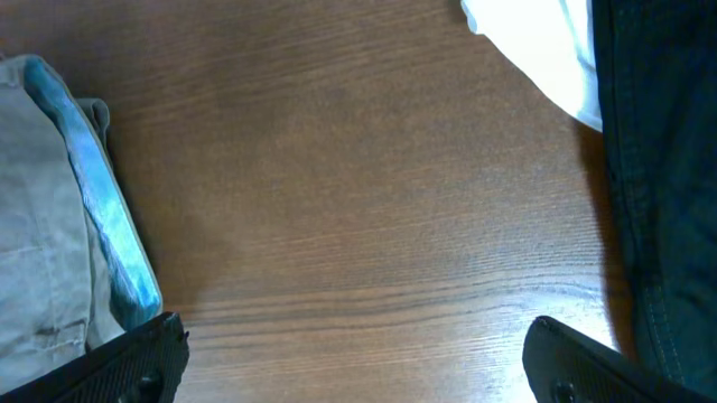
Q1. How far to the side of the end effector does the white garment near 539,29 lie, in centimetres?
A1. 11.5 cm right

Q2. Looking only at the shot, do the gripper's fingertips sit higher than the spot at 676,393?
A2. Yes

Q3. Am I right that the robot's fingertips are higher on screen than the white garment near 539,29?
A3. No

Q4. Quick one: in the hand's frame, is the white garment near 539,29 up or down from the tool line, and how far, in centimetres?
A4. 7.5 cm up

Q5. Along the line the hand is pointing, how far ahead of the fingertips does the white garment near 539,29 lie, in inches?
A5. Around 7.1 in

